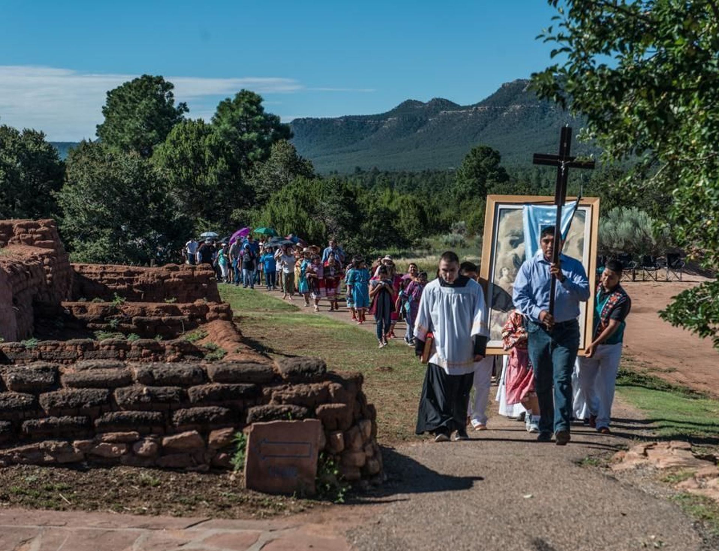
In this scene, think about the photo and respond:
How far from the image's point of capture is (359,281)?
2198 centimetres

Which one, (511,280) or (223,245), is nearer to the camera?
(511,280)

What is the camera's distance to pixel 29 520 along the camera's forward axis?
19.7 feet

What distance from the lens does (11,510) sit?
20.2ft

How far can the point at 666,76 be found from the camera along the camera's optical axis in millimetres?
7905

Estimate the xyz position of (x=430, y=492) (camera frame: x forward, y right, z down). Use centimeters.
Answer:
(720, 51, 156)

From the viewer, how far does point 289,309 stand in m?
24.0

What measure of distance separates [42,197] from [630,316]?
30025 mm

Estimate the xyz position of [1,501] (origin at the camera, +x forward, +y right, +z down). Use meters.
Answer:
(6.31, -2.26, 1.43)

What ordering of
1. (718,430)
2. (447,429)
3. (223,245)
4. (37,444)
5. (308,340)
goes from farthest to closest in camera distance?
(223,245)
(308,340)
(718,430)
(447,429)
(37,444)

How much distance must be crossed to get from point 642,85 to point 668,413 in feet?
17.3

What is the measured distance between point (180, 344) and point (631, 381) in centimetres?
849

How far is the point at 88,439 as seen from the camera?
22.6 ft

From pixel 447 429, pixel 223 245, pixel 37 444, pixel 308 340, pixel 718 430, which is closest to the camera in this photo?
pixel 37 444

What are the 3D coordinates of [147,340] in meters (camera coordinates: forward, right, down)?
(10.24, -2.17, 0.67)

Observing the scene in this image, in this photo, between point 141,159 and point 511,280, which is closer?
point 511,280

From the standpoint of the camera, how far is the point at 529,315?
30.3 ft

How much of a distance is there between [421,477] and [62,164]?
46.4m

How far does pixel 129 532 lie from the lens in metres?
5.90

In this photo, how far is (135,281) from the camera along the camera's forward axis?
17.2 meters

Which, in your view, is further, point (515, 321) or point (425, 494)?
point (515, 321)

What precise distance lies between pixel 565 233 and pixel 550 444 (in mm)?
1987

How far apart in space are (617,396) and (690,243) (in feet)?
13.3
